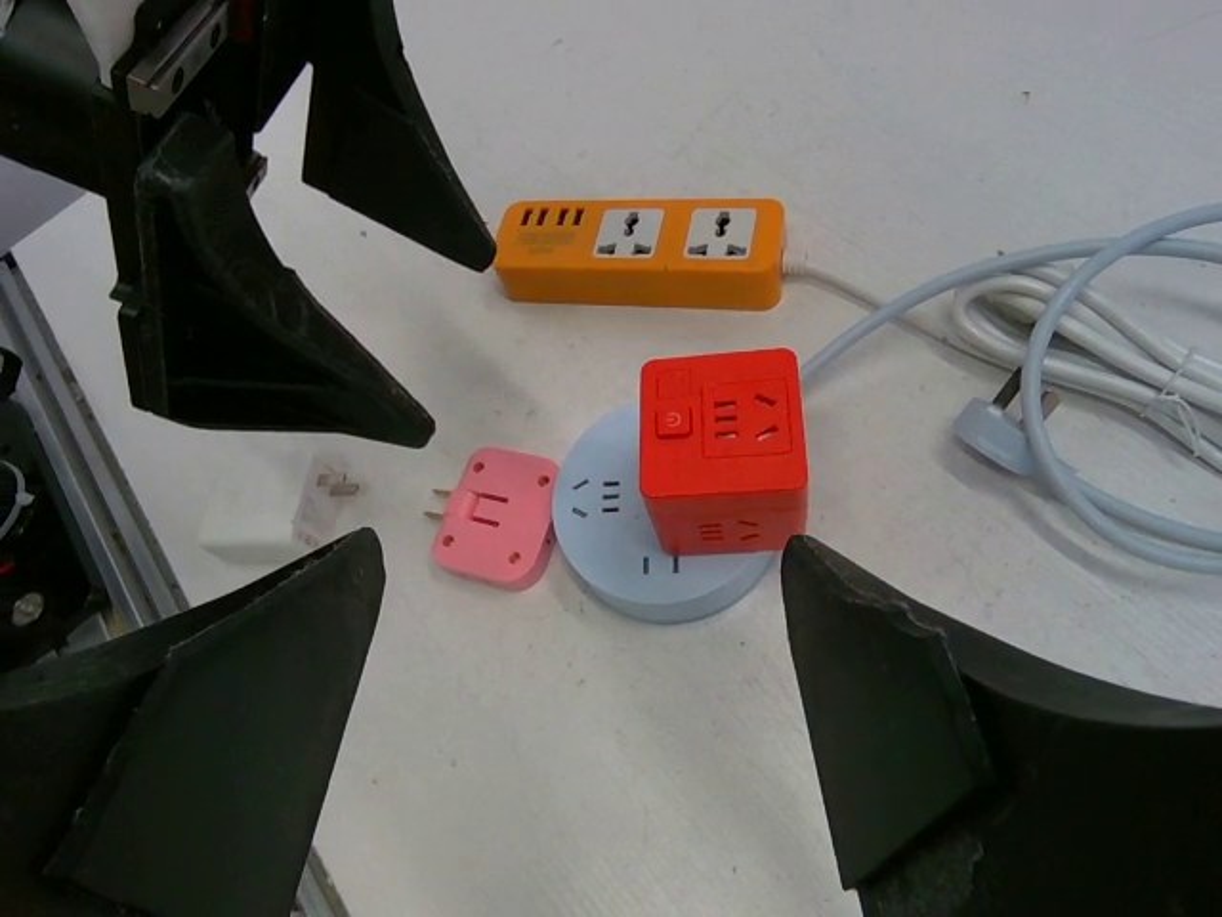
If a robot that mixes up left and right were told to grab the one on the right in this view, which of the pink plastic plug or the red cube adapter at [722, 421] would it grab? the pink plastic plug
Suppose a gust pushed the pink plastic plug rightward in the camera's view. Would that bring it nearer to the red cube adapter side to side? yes
